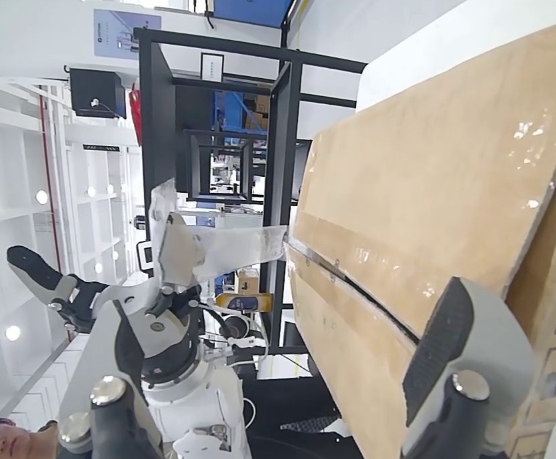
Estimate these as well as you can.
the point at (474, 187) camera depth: 11.6 centimeters.
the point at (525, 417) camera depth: 10.3 centimeters.
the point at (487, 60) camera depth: 12.4 centimeters.
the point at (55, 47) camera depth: 336.2 centimeters.
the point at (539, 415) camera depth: 10.3 centimeters.
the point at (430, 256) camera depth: 13.2 centimeters.
